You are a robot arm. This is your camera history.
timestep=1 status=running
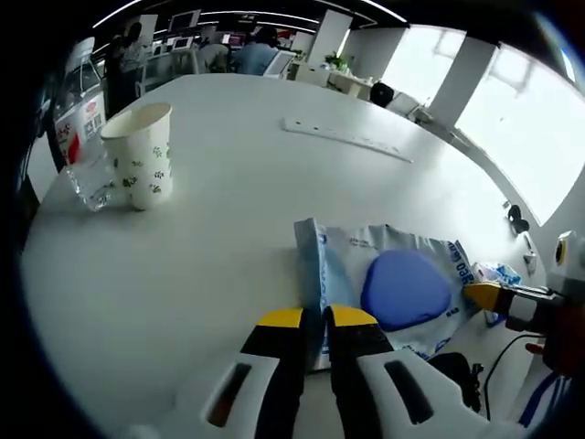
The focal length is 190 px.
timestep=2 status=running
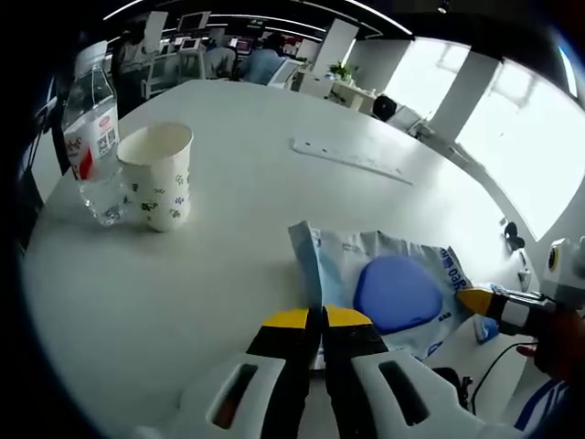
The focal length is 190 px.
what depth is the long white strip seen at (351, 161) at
Approx. 35.8 centimetres.

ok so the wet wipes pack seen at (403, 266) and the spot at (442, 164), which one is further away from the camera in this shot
The spot at (442, 164).

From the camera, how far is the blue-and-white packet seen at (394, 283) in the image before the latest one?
Approx. 14.6 centimetres.

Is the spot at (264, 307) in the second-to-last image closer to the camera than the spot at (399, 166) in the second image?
Yes.

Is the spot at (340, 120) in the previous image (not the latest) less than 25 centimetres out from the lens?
No.

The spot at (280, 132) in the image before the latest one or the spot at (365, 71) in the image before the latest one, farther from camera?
The spot at (365, 71) in the image before the latest one.

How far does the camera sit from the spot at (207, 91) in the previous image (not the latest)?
Approx. 37.3 centimetres.

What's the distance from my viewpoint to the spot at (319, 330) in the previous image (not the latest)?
Approx. 11.0 centimetres.

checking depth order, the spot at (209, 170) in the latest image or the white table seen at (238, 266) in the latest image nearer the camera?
The white table seen at (238, 266) in the latest image.

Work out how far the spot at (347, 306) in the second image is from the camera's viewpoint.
Approx. 13.1 centimetres.

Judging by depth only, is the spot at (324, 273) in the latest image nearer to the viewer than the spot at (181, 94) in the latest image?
Yes.

